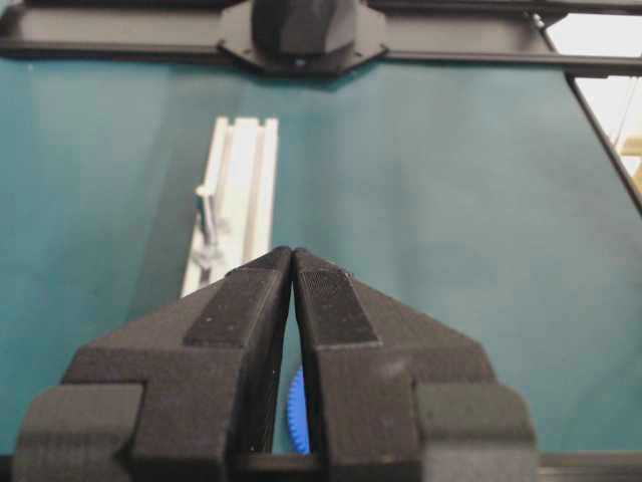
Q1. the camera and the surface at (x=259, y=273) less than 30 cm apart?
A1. Yes

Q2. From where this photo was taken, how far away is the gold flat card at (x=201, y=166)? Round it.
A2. This photo doesn't show any gold flat card.

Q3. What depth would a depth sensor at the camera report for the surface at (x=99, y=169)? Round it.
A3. Looks like 61 cm.

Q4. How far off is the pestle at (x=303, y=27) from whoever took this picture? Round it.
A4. I can't spot any pestle.

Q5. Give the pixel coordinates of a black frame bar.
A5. (x=130, y=31)

